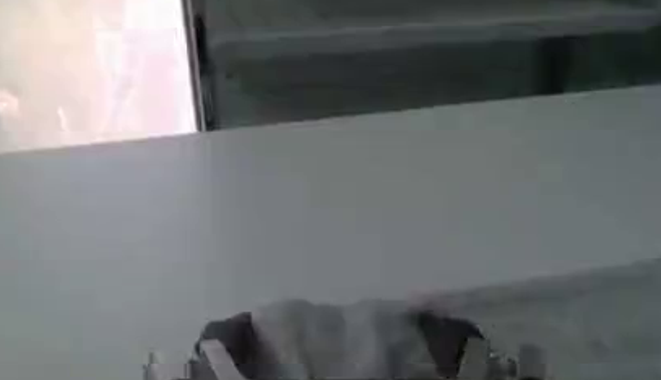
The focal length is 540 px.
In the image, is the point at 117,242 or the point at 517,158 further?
the point at 517,158

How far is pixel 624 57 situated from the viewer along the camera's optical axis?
4.182 feet

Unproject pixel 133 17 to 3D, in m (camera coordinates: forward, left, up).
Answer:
(1.394, 0.519, 0.455)

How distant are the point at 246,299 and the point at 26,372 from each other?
3.51 inches

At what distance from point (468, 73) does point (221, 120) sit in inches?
26.28

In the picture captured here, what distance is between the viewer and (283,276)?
0.247 m

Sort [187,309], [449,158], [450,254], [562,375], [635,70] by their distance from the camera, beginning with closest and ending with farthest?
[562,375]
[187,309]
[450,254]
[449,158]
[635,70]

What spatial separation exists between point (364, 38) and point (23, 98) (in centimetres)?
104.4

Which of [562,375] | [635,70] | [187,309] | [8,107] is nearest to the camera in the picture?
[562,375]

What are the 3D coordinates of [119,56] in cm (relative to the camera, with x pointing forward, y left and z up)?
(143.5, 57.5, 36.4)

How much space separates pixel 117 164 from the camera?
0.340 m

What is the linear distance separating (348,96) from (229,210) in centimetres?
114.0

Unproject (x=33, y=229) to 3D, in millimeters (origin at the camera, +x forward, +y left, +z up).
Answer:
(276, 158, -21)

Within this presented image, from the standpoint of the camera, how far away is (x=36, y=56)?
1393 millimetres

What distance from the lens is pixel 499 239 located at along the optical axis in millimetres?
275

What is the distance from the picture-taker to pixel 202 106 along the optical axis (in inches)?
51.00

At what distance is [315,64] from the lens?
134.2cm

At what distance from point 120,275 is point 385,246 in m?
0.129

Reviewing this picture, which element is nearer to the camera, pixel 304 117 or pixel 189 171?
pixel 189 171

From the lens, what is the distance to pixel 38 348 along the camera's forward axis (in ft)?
0.678

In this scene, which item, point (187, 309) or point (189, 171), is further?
point (189, 171)

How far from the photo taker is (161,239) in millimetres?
271

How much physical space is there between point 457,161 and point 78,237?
229 mm
